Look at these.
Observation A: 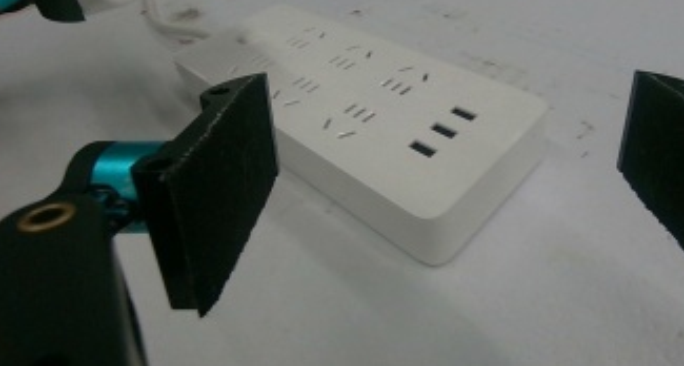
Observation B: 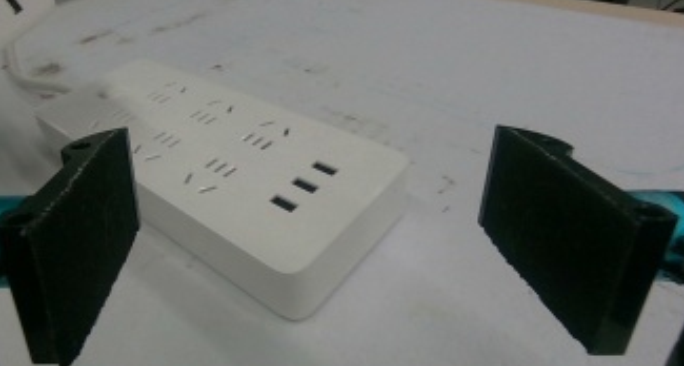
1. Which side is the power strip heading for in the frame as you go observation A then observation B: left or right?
left
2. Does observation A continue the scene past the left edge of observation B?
yes
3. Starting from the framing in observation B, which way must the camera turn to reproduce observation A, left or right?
left
